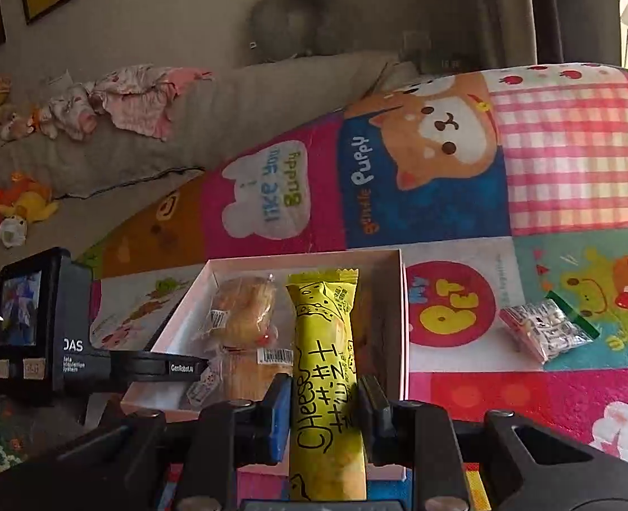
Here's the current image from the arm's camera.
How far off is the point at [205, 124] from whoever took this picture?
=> 116.4cm
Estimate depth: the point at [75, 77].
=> 140.2cm
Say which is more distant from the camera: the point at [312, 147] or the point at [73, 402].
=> the point at [312, 147]
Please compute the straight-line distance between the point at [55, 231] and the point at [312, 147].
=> 98.5cm
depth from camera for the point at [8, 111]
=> 150.4cm
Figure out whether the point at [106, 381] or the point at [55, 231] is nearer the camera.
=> the point at [106, 381]
